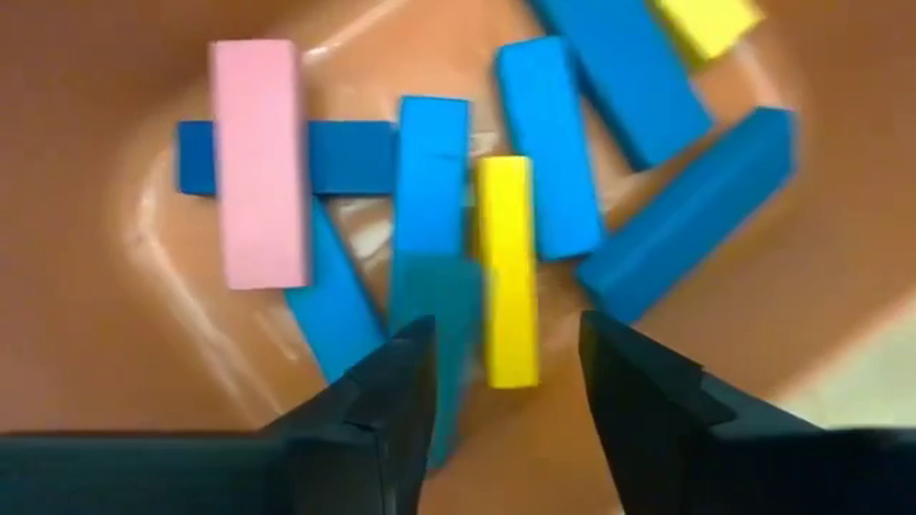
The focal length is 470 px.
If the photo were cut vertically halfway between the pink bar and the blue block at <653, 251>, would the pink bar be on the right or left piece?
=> left
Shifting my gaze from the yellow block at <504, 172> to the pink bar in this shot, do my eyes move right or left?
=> left
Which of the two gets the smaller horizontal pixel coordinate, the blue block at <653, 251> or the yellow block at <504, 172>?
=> the yellow block
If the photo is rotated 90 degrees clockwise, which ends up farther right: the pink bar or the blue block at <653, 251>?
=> the pink bar
